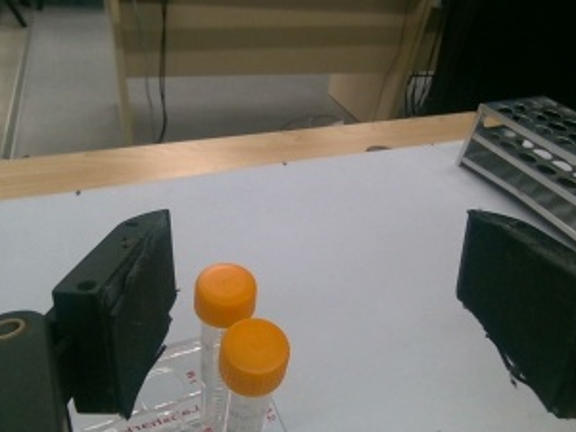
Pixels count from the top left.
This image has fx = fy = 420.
Q: For a two-finger grasp, how wide is the orange cap @ [252, 360] (centimeters)? A rough figure will do.
A: About 2 cm
